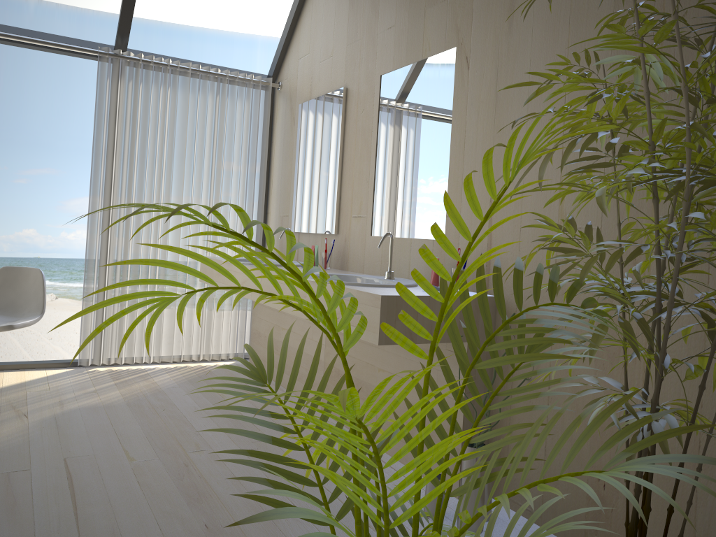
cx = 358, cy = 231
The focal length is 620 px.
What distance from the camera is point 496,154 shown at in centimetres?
247

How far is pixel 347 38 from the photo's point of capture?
368cm

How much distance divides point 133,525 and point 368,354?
1313 mm

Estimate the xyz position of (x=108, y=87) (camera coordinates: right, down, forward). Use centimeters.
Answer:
(-164, -95, 407)

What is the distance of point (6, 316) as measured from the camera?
11.7 feet

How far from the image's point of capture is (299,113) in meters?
4.20

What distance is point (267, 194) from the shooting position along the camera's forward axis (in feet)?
15.4

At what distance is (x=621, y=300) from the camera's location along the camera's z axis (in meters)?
1.22

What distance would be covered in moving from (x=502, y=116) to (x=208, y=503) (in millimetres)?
1816

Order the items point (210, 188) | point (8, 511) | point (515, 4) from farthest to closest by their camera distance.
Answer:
point (210, 188) > point (515, 4) > point (8, 511)

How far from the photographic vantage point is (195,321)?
14.4 ft

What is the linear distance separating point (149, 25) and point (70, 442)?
1287 centimetres

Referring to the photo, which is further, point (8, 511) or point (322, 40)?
point (322, 40)

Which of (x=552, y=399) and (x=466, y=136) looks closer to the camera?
(x=552, y=399)

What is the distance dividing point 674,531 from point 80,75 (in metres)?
14.1

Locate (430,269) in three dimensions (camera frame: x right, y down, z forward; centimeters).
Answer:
(33, 17, 282)

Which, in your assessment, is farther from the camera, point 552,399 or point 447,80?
point 447,80

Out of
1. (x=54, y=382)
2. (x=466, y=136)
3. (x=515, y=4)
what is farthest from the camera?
(x=54, y=382)

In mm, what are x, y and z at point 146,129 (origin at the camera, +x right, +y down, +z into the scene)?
(-1415, -685, 4142)

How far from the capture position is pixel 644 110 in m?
1.42

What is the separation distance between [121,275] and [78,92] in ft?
35.2

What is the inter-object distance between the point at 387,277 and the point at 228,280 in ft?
4.09

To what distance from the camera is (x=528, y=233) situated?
230cm
